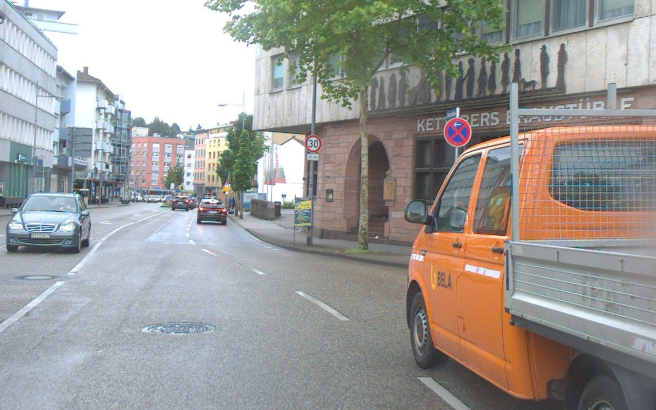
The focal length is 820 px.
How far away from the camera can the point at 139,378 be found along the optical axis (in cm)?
682

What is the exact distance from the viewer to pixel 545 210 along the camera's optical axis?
4766 mm

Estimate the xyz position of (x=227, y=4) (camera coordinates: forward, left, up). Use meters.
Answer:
(23.33, 2.87, 5.46)

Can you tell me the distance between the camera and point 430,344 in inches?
280

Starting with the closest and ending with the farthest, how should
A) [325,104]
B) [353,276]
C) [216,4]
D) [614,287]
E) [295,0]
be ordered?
[614,287] < [353,276] < [295,0] < [216,4] < [325,104]

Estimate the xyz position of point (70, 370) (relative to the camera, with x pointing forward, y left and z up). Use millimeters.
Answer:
(6885, 2168, -1326)

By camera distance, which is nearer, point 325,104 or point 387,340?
point 387,340

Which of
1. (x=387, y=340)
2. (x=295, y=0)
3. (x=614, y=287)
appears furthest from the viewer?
(x=295, y=0)

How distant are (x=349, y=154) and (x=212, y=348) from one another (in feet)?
79.3

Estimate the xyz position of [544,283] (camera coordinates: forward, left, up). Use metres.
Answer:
(4.60, -1.19, -0.41)

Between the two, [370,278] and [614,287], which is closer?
[614,287]

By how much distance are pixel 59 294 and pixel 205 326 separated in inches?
141

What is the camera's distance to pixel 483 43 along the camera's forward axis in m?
22.5

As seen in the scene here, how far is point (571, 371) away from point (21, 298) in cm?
862

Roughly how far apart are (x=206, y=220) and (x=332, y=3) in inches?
1254

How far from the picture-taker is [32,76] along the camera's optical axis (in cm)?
6859

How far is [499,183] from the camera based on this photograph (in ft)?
18.5

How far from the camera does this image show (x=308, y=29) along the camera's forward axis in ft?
70.7

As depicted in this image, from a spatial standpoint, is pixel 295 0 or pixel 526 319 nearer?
pixel 526 319

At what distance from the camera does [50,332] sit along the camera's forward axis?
8636 mm

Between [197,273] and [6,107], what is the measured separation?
5052 cm

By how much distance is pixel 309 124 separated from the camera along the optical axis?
3443 cm

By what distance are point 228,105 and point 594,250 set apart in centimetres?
6362
